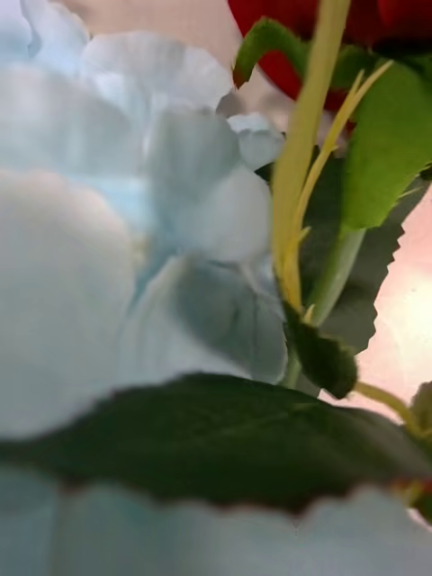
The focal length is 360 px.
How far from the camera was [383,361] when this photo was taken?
9.9 cm

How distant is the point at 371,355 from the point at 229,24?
3.73 inches

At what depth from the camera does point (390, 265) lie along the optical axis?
0.315 ft

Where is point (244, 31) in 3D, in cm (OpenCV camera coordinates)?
(0.8, -6.4, 8.7)

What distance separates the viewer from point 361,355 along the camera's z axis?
0.323 feet

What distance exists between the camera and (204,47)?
8.9cm

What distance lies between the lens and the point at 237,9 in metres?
0.09

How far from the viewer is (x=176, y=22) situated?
88 millimetres

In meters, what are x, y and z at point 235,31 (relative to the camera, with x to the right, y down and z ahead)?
(0.006, -0.065, 0.088)

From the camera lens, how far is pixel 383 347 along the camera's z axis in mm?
99

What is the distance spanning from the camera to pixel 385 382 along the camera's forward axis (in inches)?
3.90

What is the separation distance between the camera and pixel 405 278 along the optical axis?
0.10 meters

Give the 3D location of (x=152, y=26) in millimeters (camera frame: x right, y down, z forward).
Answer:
(-15, -66, 88)
